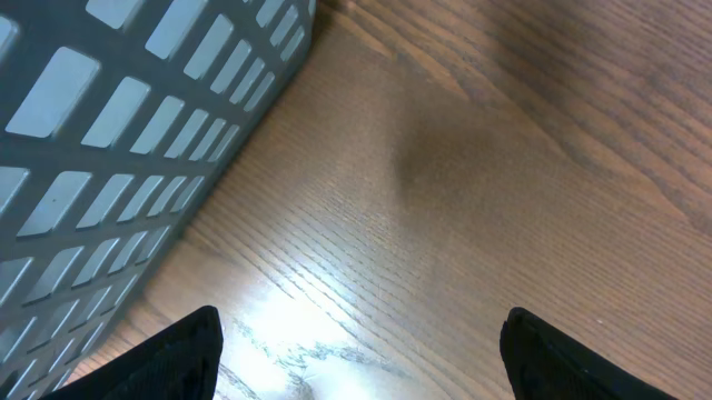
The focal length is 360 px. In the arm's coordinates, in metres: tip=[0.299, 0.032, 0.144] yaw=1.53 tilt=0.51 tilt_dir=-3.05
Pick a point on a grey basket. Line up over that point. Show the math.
Grey basket: pixel (145, 79)
Spot straight below the gripper: (371, 259)
Gap right in the image ≈ -0.072 m
Gap up in the image ≈ 0.074 m
Image right, in the arm's axes = (cos(yaw), sin(yaw)) = (cos(1.53), sin(1.53)) = (0.041, 0.999)
Image up, in the arm's axes = (-sin(yaw), cos(yaw)) = (-0.999, 0.041)
Move = gap right × image right + gap up × image up = -0.072 × (0.041, 0.999) + 0.074 × (-0.999, 0.041) = (-0.077, -0.069) m
New position = tip + move = (0.299, 0.032) + (-0.077, -0.069) = (0.222, -0.037) m
Distance to move = √((-0.077)² + (-0.069)²) = 0.103 m
Lined up before moving (within 0.02 m)? 0.103 ≥ 0.02, so no
